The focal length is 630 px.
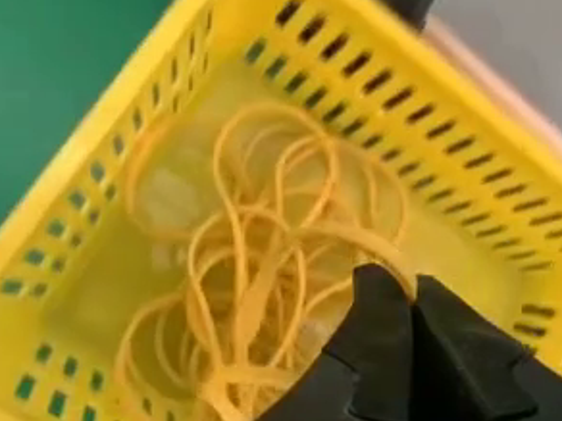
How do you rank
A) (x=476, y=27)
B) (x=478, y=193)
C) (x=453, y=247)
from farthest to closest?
(x=476, y=27), (x=453, y=247), (x=478, y=193)

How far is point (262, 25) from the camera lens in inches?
6.16

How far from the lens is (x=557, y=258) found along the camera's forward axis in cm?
18.5

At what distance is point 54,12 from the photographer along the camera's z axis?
0.173 m

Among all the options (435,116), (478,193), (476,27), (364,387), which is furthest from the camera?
(476,27)

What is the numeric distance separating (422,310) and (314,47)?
0.087 meters

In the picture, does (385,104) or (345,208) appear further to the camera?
(345,208)

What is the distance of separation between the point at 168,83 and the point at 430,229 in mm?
97

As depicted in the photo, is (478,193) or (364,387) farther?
(478,193)

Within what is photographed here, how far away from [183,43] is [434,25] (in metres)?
0.115

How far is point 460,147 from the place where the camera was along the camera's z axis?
16.1cm

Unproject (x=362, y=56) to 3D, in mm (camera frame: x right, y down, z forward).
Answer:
(21, -38, 153)

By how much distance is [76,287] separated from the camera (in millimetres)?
165

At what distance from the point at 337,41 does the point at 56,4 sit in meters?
0.078

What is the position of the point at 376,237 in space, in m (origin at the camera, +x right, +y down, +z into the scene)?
(0.028, 0.008, 0.181)

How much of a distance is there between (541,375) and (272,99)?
129 millimetres

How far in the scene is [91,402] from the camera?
0.146 meters

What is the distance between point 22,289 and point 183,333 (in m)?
0.050

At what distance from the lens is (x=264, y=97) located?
18.1 cm

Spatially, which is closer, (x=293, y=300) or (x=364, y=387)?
(x=364, y=387)

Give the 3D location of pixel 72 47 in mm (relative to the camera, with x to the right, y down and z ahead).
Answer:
(-56, -44, 174)

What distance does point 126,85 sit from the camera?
12.0 cm

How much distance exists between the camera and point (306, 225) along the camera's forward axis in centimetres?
17.9
